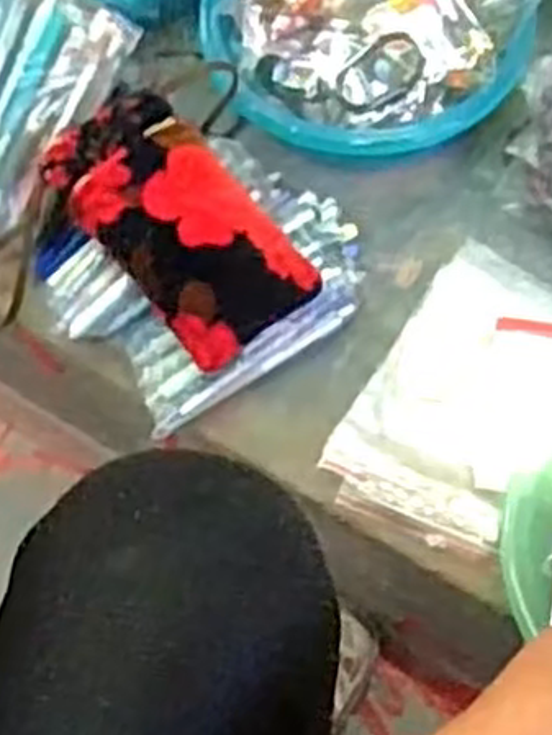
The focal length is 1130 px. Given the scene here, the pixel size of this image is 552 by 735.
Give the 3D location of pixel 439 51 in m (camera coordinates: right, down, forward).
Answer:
(0.109, -0.209, 0.748)

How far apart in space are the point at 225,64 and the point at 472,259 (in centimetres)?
20.9

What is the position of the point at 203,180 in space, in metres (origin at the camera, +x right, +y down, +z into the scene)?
(-0.043, -0.113, 0.694)

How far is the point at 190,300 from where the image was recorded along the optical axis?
2.235ft

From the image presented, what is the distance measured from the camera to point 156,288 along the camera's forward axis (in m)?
0.686

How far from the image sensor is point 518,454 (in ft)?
2.311

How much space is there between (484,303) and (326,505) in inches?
6.70

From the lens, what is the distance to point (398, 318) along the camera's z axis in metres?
0.757

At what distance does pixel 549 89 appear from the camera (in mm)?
743

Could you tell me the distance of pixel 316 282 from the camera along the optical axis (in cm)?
69.6

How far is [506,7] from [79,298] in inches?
13.56

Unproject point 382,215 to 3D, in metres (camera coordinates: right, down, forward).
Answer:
(0.076, -0.107, 0.795)

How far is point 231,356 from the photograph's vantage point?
68.2cm

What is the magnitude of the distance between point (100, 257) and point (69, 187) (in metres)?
0.047

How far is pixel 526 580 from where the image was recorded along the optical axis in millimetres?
607

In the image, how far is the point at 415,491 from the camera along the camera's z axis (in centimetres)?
68.6
